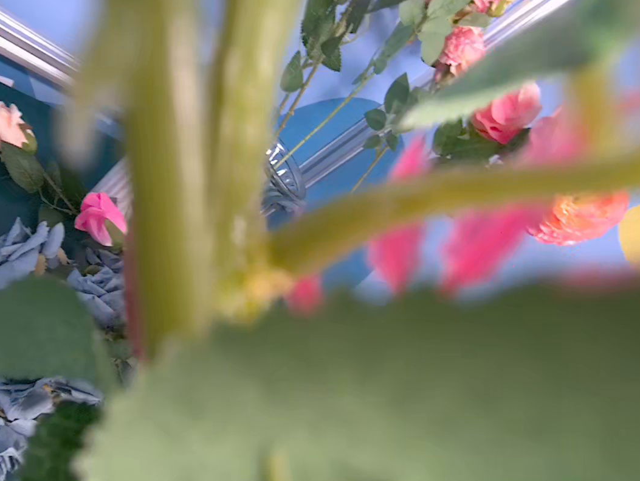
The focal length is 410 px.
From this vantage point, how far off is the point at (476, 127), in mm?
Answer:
497 mm.
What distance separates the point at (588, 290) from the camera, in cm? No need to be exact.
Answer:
5 cm.
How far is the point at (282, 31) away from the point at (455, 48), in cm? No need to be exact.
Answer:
61 cm.
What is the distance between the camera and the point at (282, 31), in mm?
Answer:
70 mm.
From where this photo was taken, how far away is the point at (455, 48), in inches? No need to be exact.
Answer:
24 in.
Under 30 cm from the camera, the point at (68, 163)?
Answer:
No.
